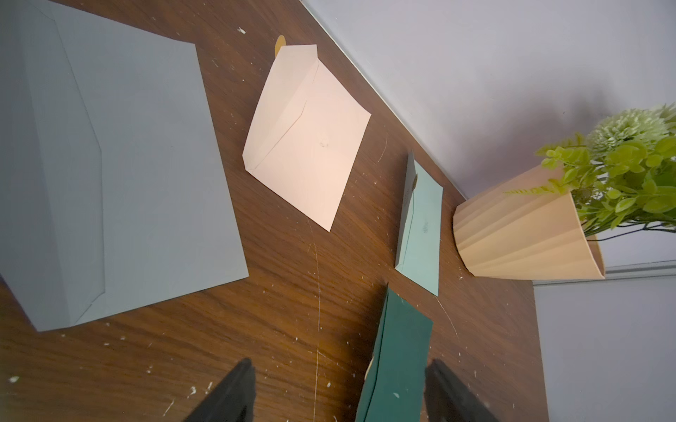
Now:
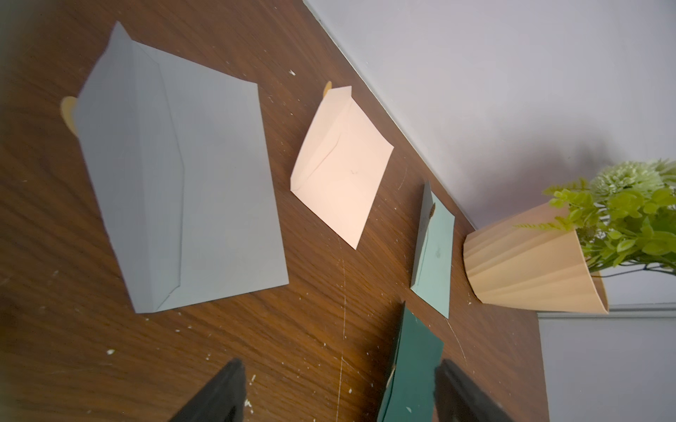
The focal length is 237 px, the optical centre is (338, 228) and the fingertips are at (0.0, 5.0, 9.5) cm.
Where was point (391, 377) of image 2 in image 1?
[374, 364]
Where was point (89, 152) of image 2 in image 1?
out of view
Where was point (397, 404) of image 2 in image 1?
[383, 391]
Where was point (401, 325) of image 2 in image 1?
[385, 308]
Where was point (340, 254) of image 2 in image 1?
[311, 238]
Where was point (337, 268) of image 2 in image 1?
[307, 254]
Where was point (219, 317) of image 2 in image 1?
[161, 322]
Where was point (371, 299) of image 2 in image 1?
[350, 283]
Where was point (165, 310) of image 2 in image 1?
[88, 322]
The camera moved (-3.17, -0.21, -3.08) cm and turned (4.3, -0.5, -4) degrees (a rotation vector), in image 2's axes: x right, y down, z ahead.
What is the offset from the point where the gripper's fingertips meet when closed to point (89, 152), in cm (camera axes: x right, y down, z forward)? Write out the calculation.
Match in image 1: out of view, so can't triangulate
Depth ≈ 17.3 cm
Right of the camera ≈ -18.1 cm
Down from the camera ≈ -5.3 cm
From the fingertips = (right, down, depth) − fingertips = (-18.1, -5.3, 17.3) − (0.0, 5.0, 9.5) = (-18.1, -10.3, 7.8) cm
Between the fingers? no
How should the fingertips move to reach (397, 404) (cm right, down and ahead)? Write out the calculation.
Match in image 1: (383, 391)
Lens distortion: small
Without the rotation = (383, 391) rotated by (-4.3, 0.5, 4) degrees = (375, 422)
Parallax in x = 375 − 397 = -22 px
Pixels from centre = 375 − 338 = 37 px
Depth = (focal length × move right − pixels from centre × move ahead) / parallax = (237 × (-3.17) − 37 × (-3.08)) / (-22) = (-751.29 − (-113.96)) / (-22) = -637.33 / (-22) = 29.0 cm
Right of the camera ≈ 7.3 cm
Down from the camera ≈ 20.0 cm
From the fingertips = (right, down, depth) − fingertips = (7.3, 20.0, 29.0) − (0.0, 5.0, 9.5) = (7.3, 15.0, 19.5) cm
Between the fingers? no
